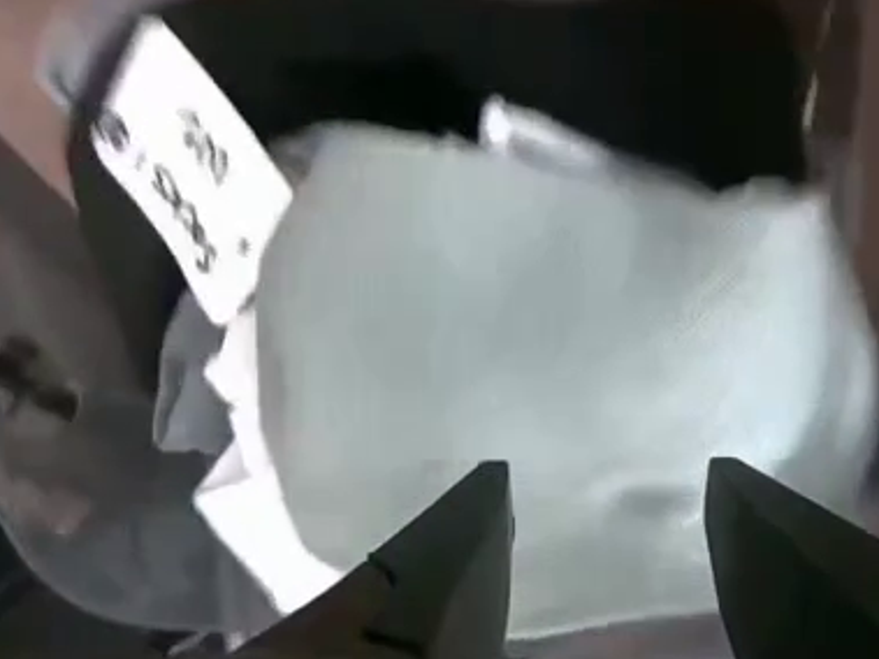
Report the point-to-point distance between the printed tag at (186, 161) and the pale whitish cloth at (557, 288). Give it in centimeters.
7.5

Please, the length of the printed tag (centimeters)?
4.3

